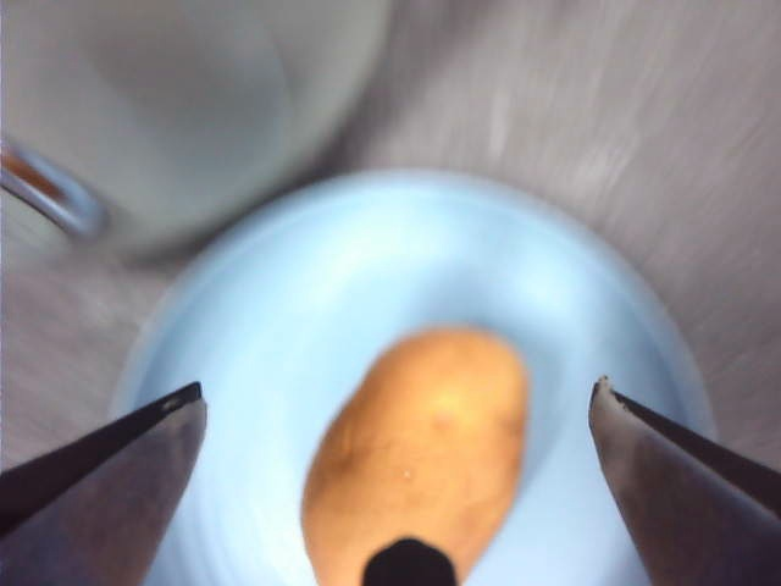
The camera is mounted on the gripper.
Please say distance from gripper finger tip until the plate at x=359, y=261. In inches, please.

It measures 3.7 inches.

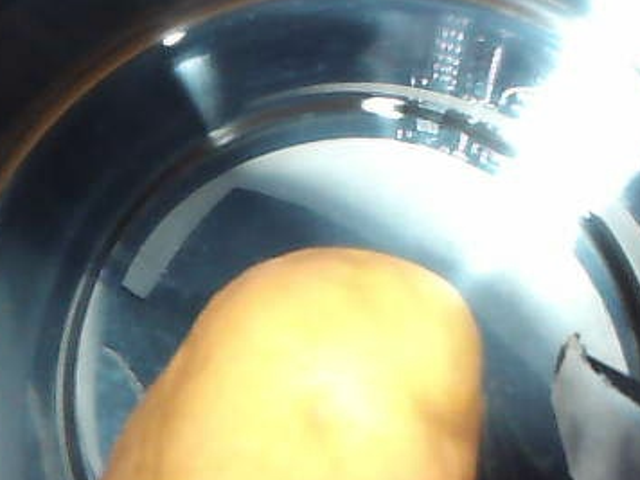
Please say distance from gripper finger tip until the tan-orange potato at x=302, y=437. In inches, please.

It measures 1.4 inches.

